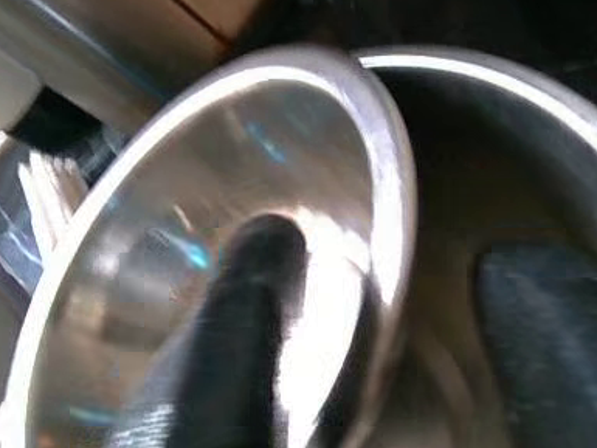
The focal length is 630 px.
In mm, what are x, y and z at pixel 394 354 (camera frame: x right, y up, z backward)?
(14, -19, -89)

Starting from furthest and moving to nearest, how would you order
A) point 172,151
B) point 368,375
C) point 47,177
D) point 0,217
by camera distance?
point 0,217 → point 47,177 → point 172,151 → point 368,375

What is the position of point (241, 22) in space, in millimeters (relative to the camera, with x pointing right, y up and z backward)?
(-22, 78, -244)

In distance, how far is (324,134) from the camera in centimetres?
13.2

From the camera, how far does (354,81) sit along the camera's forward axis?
118mm

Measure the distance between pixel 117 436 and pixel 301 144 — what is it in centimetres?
9.0

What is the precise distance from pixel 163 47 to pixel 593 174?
17.8cm

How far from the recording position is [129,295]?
6.86 inches

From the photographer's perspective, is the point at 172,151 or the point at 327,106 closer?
the point at 327,106

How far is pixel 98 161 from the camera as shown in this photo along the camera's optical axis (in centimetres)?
27.3

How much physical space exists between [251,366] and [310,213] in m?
0.09

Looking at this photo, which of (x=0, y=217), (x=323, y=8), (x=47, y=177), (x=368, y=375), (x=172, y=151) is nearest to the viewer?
(x=368, y=375)

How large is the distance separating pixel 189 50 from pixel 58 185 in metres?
0.08

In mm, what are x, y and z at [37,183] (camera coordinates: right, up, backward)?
(-108, 17, -261)

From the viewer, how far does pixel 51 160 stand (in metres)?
0.29

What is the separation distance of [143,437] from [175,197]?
11.5cm

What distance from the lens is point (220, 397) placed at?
61 millimetres

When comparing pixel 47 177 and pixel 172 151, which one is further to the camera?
pixel 47 177

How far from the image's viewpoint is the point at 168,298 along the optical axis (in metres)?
0.17

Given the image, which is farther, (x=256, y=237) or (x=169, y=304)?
(x=169, y=304)

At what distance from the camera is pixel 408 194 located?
0.10 m

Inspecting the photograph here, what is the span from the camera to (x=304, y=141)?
0.461 ft
